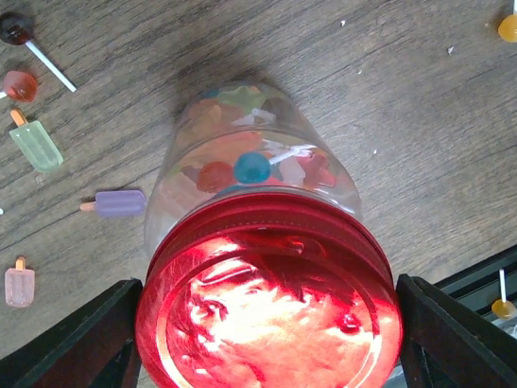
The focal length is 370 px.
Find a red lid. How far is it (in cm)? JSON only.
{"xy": [269, 292], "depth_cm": 7.9}
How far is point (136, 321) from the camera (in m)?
0.084
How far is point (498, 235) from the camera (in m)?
0.260
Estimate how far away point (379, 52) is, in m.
0.197
